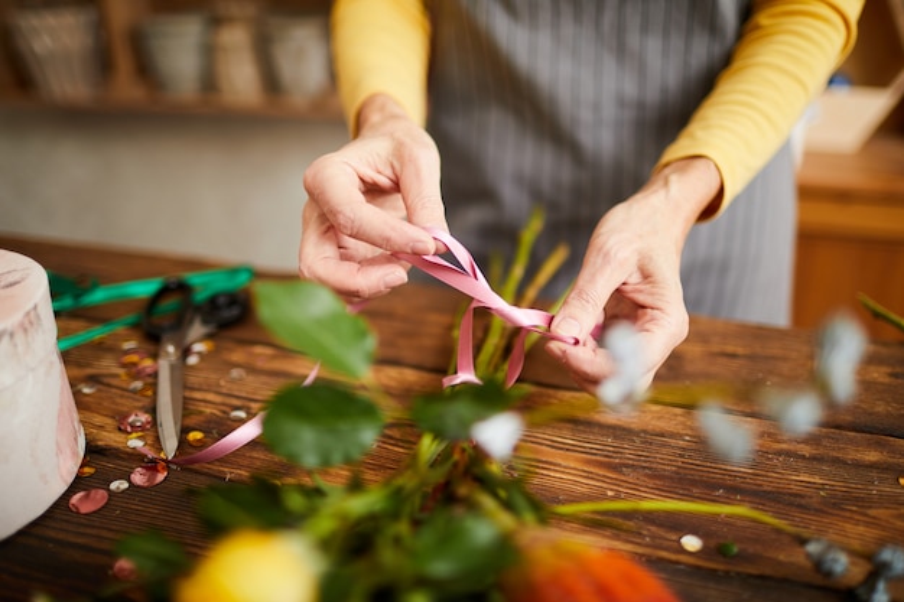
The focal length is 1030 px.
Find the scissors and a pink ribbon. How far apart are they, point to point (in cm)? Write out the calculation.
Scissors: pixel (176, 337), depth ≈ 81.2 cm
Pink ribbon: pixel (464, 363), depth ≈ 70.3 cm
Difference in the image plane ≈ 22.6 cm
Depth difference = 81.2 − 70.3 = 10.9 cm
Straight-line distance = √(difference in the image plane² + depth difference²) = √(22.6² + 10.9²) = 25.1 cm
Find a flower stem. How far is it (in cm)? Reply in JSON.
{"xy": [680, 508], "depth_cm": 61.0}
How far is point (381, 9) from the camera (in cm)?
97.2
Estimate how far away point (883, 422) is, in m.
0.729
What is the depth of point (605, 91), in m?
0.978
